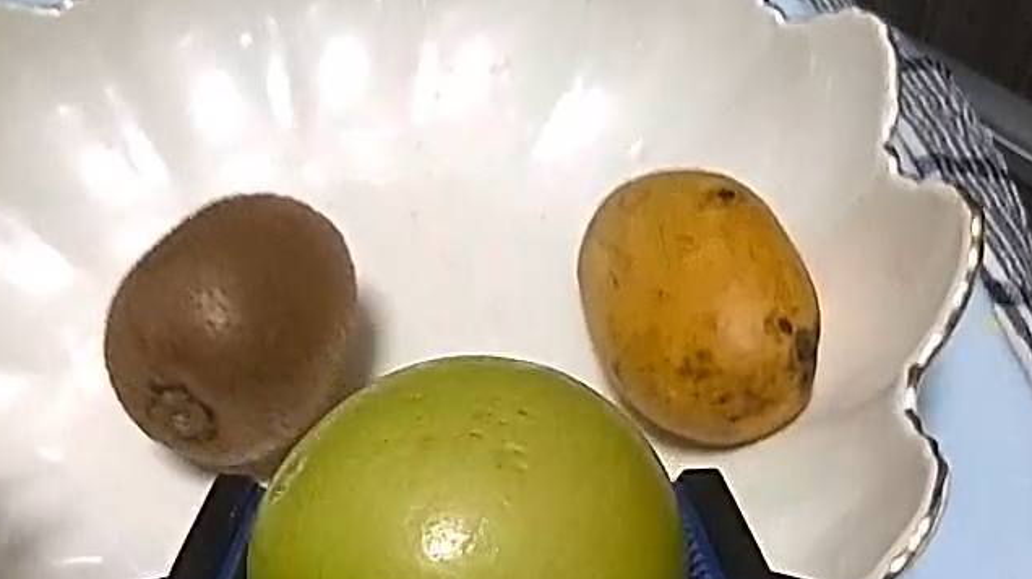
Measured across, the small yellow fruit located at column 696, row 291 comes to 0.048 meters.
Of the scalloped bowl located at column 453, row 78 and the green apple located at column 463, row 576, the lower depth value goes to the green apple.
